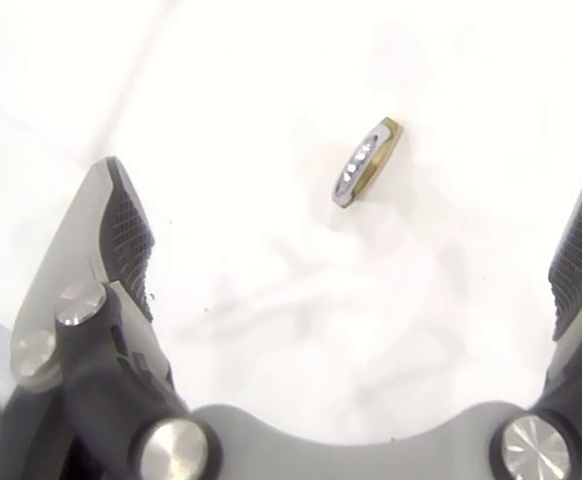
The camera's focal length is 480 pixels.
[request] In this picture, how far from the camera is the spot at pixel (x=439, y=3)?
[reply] 0.210 metres.
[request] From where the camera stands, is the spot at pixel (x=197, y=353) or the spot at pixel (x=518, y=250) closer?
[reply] The spot at pixel (x=518, y=250).
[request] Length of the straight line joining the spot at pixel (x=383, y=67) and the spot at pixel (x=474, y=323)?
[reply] 0.135 metres.
